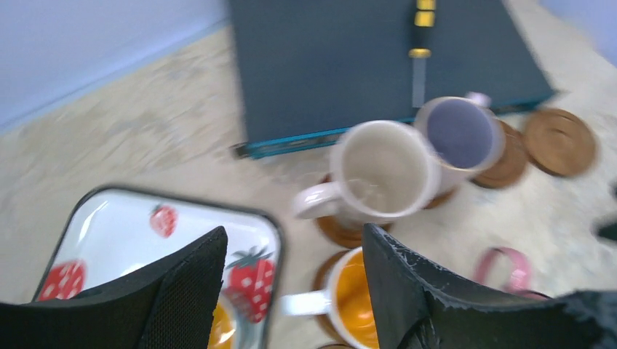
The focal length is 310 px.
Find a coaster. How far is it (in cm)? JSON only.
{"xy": [558, 136], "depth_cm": 46.0}
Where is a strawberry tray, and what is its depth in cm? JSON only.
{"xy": [132, 225], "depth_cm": 39.2}
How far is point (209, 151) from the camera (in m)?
0.434
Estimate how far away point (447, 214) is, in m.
0.419
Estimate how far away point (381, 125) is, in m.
0.294
